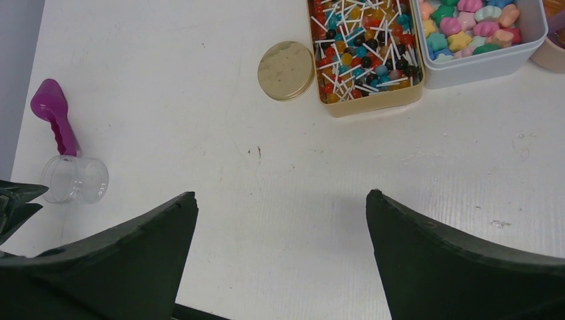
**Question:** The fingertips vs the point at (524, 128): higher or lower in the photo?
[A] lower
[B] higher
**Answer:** A

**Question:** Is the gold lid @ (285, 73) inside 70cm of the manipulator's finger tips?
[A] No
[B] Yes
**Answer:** B

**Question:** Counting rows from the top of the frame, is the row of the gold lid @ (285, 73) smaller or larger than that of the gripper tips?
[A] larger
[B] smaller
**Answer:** B

